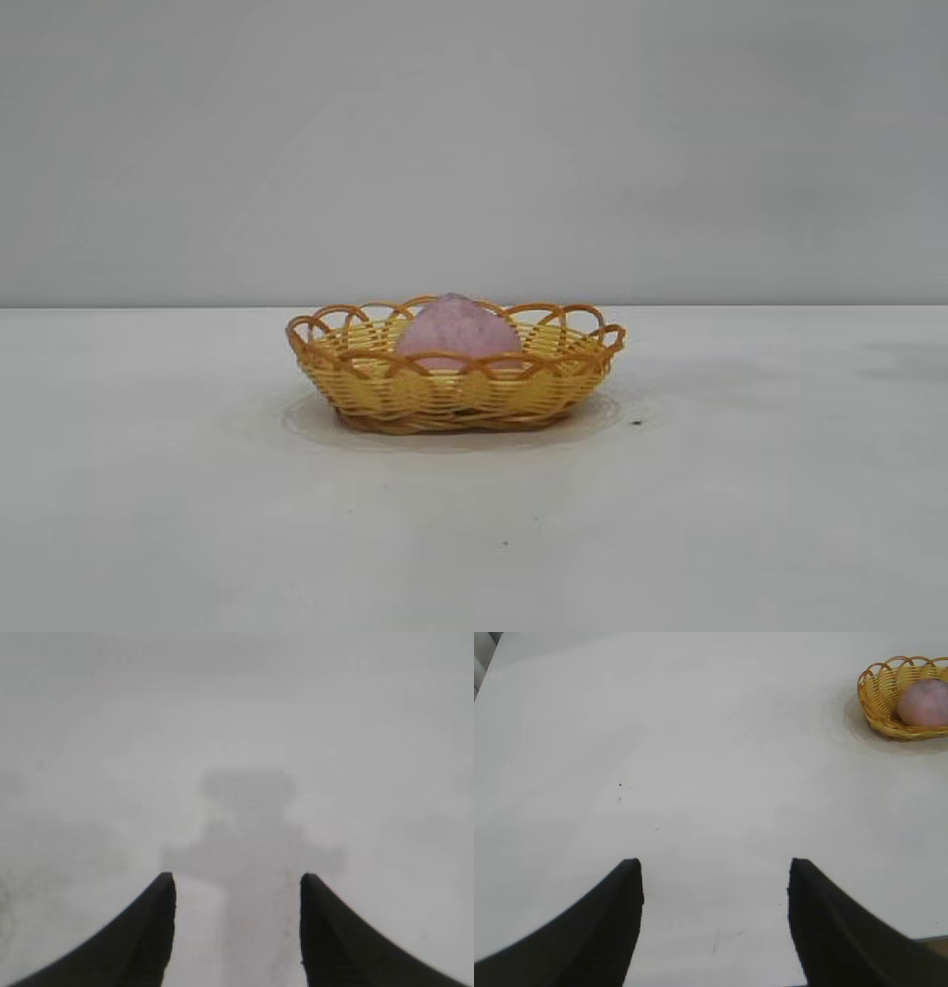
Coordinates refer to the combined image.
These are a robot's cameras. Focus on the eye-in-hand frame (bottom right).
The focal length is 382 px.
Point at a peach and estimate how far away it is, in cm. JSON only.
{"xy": [923, 704], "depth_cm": 43.2}
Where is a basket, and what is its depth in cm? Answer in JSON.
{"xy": [879, 694], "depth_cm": 47.5}
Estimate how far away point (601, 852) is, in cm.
38.2
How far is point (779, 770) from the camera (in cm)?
44.0
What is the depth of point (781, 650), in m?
0.571
